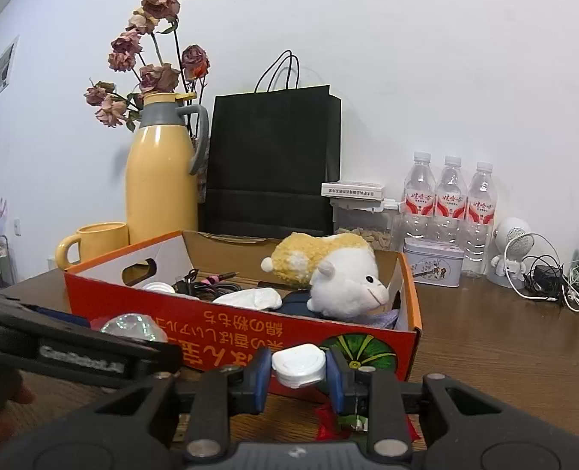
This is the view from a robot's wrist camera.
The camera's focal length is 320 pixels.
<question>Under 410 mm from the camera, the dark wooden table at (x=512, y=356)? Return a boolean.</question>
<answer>True</answer>
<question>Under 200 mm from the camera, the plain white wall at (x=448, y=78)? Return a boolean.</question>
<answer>False</answer>
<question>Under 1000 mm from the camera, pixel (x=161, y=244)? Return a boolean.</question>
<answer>True</answer>
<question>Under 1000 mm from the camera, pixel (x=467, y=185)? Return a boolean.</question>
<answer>True</answer>
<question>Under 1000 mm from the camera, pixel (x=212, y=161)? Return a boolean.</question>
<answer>True</answer>
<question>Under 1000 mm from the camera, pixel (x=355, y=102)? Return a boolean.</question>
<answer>True</answer>
